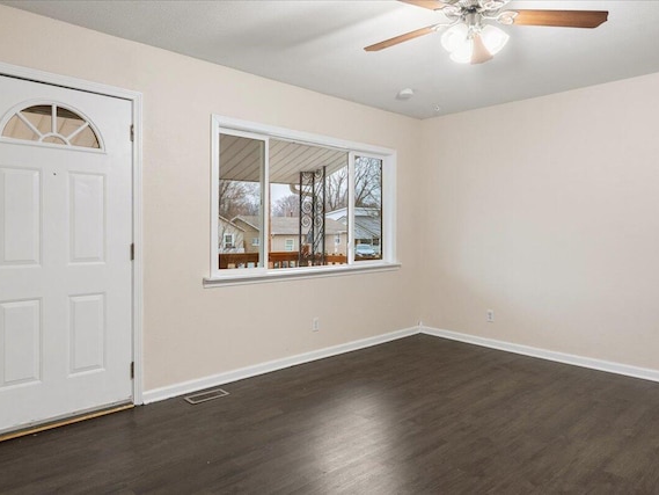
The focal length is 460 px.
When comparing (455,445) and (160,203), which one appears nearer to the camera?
(455,445)

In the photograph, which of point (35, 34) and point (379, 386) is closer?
point (35, 34)

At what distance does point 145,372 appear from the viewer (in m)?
3.23

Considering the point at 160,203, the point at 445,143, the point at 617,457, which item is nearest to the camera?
the point at 617,457

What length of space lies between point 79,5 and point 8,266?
1.54 metres

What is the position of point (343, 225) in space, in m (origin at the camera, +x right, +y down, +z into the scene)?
(0.15, -0.23, 4.84)

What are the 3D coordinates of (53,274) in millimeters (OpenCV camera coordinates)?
(-1685, 163, 2806)

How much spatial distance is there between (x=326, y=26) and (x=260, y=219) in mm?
1729

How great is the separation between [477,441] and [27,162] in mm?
3076

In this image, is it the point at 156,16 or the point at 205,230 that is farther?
the point at 205,230

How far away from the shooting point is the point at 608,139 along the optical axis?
4013mm

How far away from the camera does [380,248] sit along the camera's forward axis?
5.22 metres

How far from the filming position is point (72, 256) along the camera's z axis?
2877 mm

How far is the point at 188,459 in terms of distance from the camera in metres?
2.44

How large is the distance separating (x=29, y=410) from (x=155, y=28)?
247cm

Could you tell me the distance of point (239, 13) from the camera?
2.73 meters

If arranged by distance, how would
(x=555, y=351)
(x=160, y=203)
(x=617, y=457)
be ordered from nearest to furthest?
(x=617, y=457) < (x=160, y=203) < (x=555, y=351)

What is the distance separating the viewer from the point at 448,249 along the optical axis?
523cm

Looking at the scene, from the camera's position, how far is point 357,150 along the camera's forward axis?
15.7 feet

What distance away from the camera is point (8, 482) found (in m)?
2.20

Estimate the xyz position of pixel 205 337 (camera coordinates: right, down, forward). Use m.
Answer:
(-0.96, 0.70, 3.55)

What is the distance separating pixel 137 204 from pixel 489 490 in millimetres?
2704

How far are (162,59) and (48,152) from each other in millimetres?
1065
